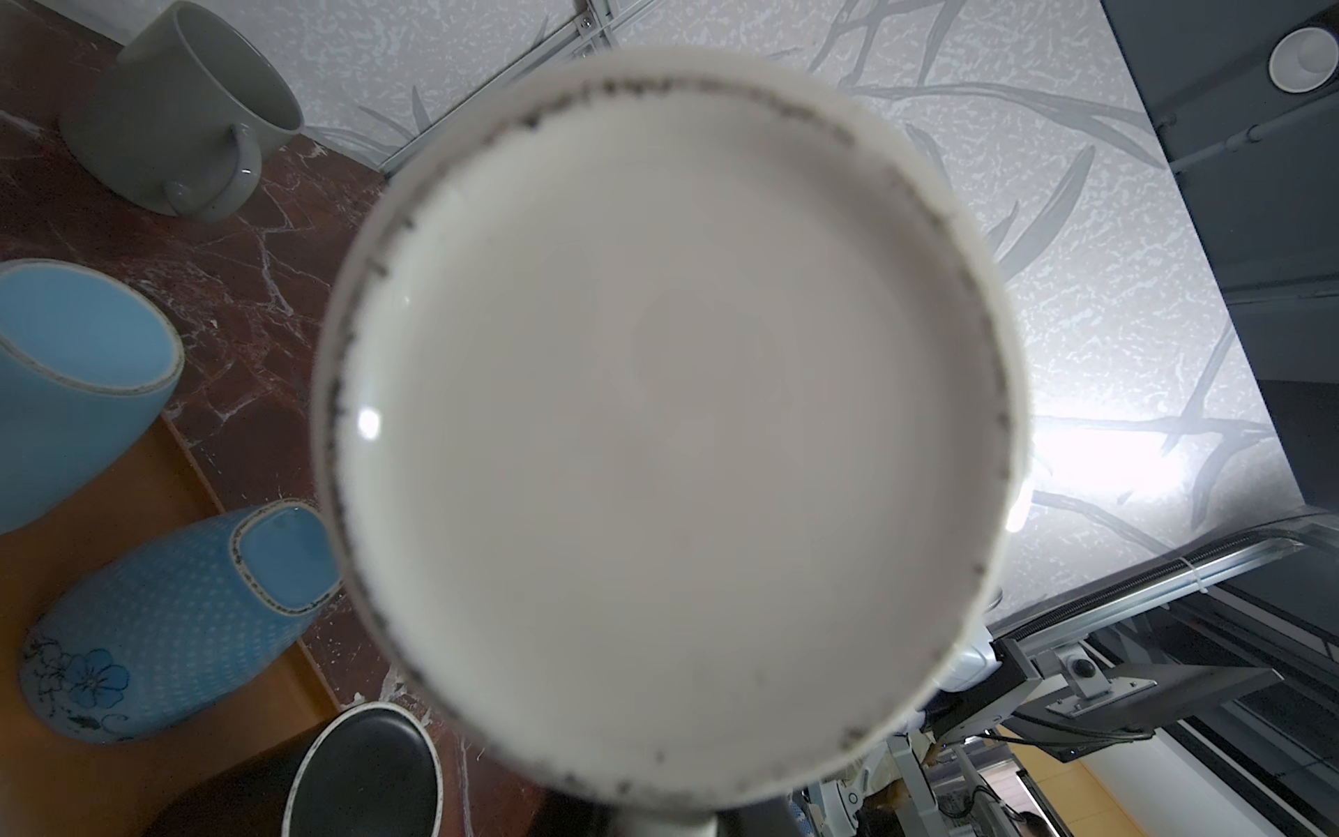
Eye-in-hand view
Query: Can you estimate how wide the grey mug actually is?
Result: I'd say 13.5 cm.
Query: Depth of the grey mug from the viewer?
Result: Roughly 30.9 cm.
